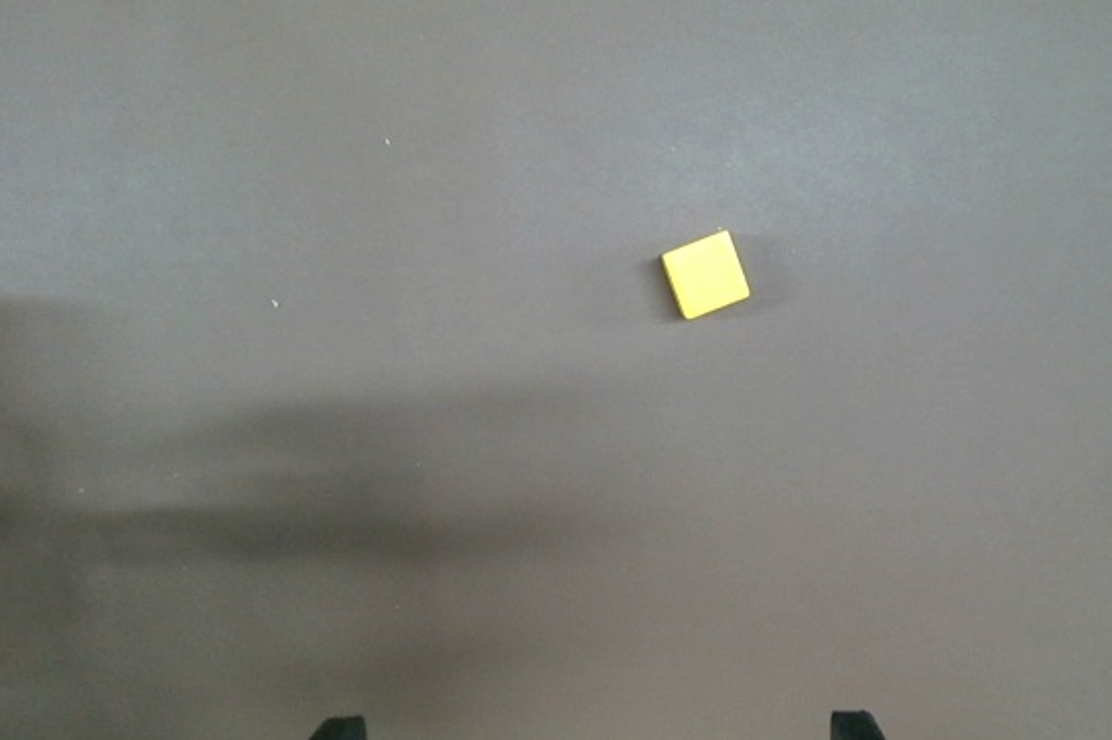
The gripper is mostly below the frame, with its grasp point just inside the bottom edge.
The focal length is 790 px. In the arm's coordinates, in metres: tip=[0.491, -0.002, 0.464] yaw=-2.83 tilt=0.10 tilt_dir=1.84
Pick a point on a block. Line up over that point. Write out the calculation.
Block: pixel (703, 272)
Going straight down, the gripper lands at: (634, 388)
Offset right in the image ≈ 0.051 m
Offset up in the image ≈ 0.090 m
Image right, in the arm's axes = (cos(yaw), sin(yaw)) = (cos(-2.83), sin(-2.83)) = (-0.952, -0.307)
Image up, in the arm's axes = (-sin(yaw), cos(yaw)) = (0.307, -0.952)
Move = offset right × image right + offset up × image up = 0.051 × (-0.952, -0.307) + 0.090 × (0.307, -0.952) = (-0.021, -0.101) m
Goal = tip + move = (0.491, -0.002) + (-0.021, -0.101) = (0.470, -0.103) m
Length of the move = √((-0.021)² + (-0.101)²) = 0.103 m
Lined up before the move (within 0.02 m)? 0.103 ≥ 0.02, so no
